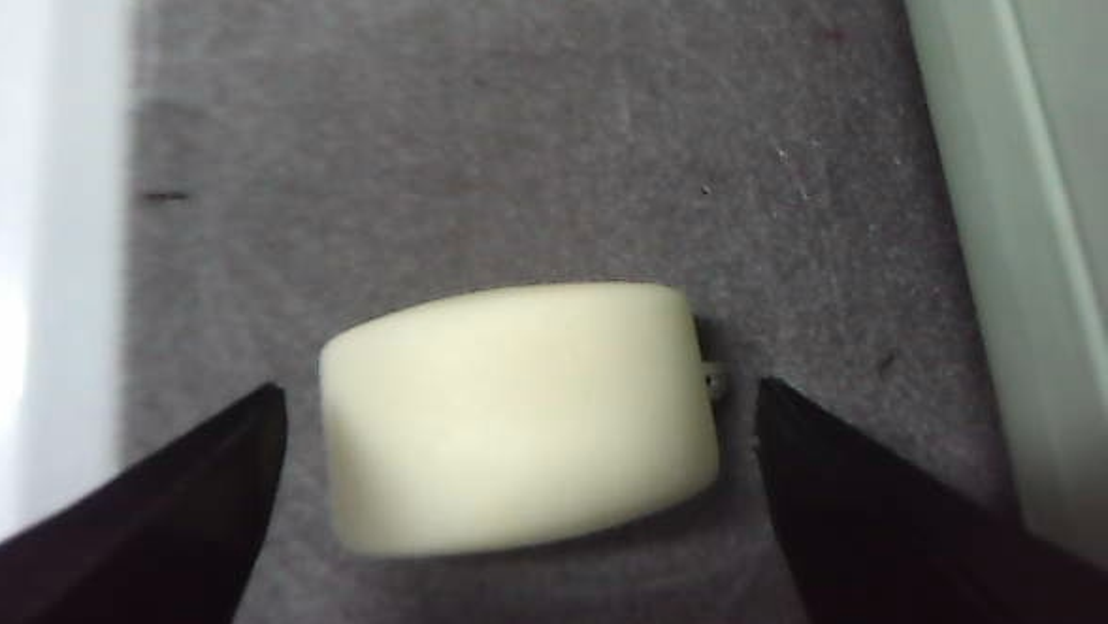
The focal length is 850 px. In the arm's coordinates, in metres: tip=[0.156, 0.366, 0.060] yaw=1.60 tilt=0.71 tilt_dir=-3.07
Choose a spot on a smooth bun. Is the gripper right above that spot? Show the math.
Smooth bun: pixel (519, 413)
Where the gripper would land: (526, 410)
Gap right in the image ~ -0.001 m
Gap up in the image ~ -0.001 m
Image right, in the arm's axes = (cos(yaw), sin(yaw)) = (cos(1.60), sin(1.60)) = (-0.029, 1.000)
Image up, in the arm's axes = (-sin(yaw), cos(yaw)) = (-1.000, -0.029)
Move = gap right * image right + gap up * image up = -0.001 * (-0.029, 1.000) + (-0.001) * (-1.000, -0.029) = (0.001, -0.001) m
Target = tip + move = (0.156, 0.366) + (0.001, -0.001) = (0.157, 0.365) m
Length of the move = sqrt(0.001**2 + (-0.001)**2) = 0.001 m
Lined up (within 0.02 m)? 0.001 < 0.02, so yes
